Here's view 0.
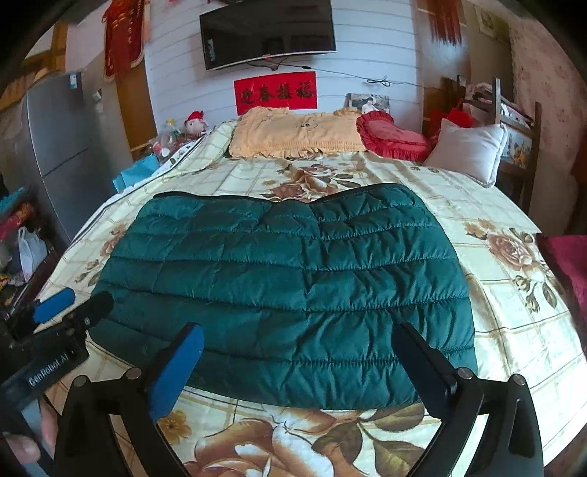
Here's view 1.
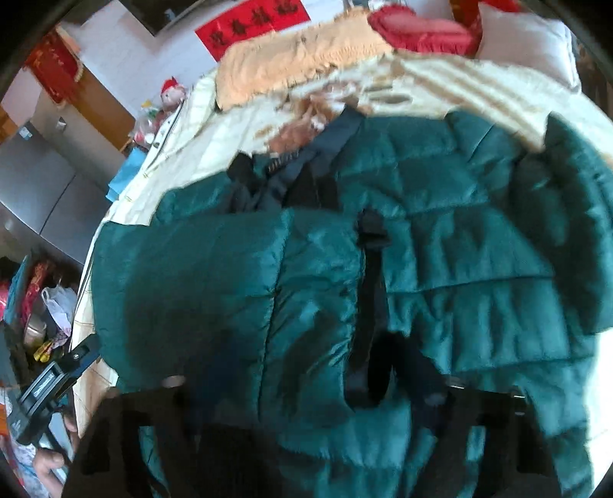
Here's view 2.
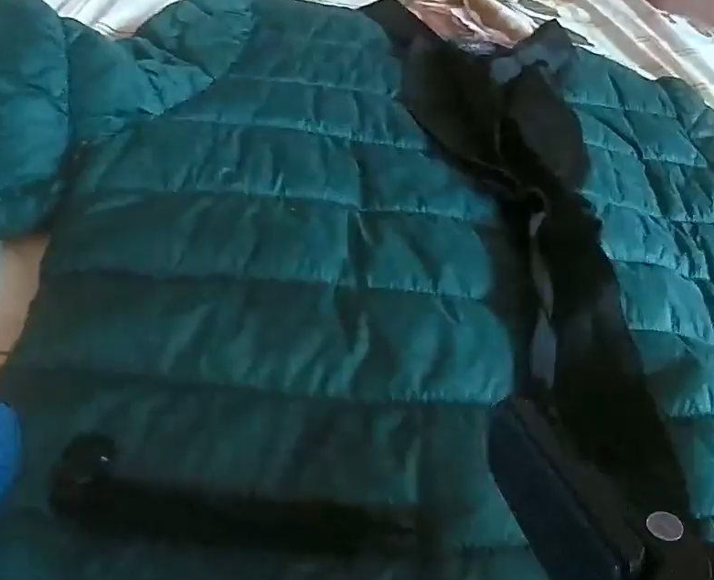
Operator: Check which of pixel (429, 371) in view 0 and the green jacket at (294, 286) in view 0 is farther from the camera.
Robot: The green jacket at (294, 286) in view 0 is further away.
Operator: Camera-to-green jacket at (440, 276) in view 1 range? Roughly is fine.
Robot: About 12 centimetres from the camera.
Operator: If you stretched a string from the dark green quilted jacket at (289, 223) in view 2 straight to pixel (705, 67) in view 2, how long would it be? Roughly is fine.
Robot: Best guess: 59 centimetres.
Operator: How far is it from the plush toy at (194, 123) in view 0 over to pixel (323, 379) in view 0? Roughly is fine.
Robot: Straight line: 149 centimetres.
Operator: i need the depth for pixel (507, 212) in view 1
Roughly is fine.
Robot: Close to 11 centimetres.
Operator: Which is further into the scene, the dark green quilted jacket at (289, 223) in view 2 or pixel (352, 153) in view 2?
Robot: I think pixel (352, 153) in view 2.
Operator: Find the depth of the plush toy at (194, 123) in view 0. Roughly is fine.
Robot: 111 centimetres, roughly.
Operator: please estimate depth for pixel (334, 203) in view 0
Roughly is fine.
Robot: Around 30 centimetres.
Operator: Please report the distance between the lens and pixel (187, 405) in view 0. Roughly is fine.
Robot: Roughly 19 centimetres from the viewpoint.
